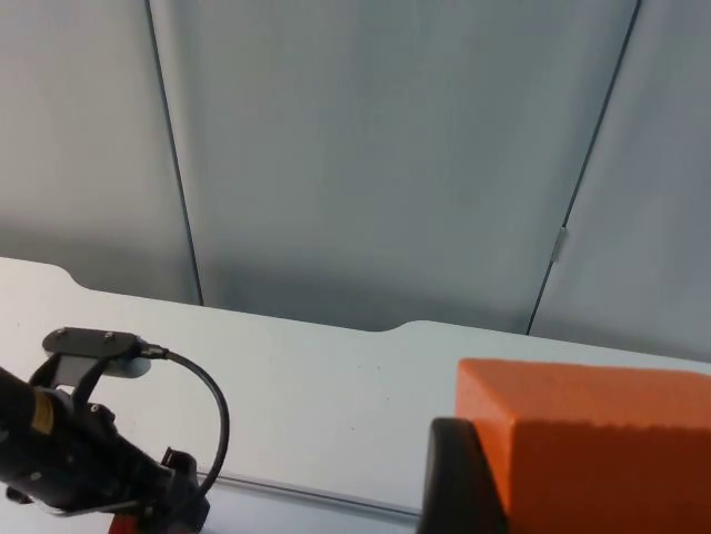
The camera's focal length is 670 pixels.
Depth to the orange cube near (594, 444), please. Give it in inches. 3.6 inches
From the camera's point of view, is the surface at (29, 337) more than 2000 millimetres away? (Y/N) N
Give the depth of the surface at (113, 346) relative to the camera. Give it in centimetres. 45.0 centimetres
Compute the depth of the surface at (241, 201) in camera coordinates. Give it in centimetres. 72.7 centimetres
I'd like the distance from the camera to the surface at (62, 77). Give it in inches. 26.1 inches
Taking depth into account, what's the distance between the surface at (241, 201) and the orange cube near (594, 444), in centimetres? 66.3 centimetres
